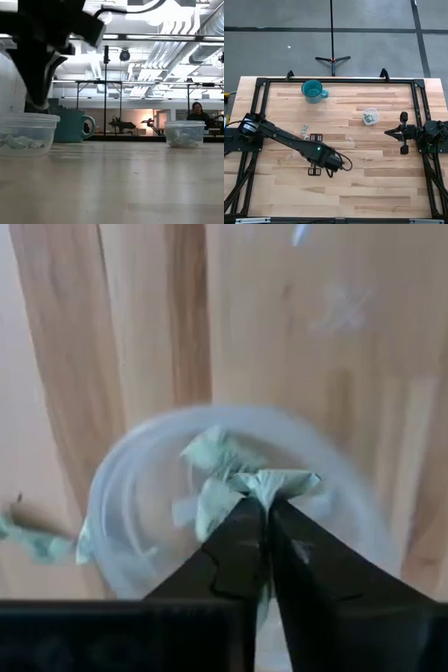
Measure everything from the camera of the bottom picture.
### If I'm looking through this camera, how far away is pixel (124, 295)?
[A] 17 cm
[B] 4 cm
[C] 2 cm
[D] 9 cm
A

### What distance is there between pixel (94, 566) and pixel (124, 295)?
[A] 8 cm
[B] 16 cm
B

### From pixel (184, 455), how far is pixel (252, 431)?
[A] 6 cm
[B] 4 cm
B

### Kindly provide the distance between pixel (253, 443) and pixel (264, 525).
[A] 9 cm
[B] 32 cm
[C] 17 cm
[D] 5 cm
A

